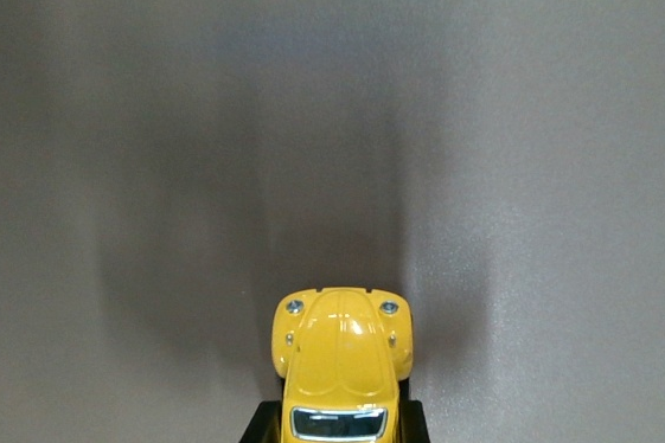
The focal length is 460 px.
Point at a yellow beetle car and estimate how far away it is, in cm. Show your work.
Position in the image: (340, 339)
Edges: (282, 412), (397, 412)
Size in pixels = 397 - 282 = 115 px
Physical size ≈ 3.3 cm
Depth = focal length · physical size / size in pixels = 460 · 3.3 / 115 = 13.2 cm
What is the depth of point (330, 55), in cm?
15.5
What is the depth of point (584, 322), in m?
0.17
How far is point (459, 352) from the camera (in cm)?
16.7
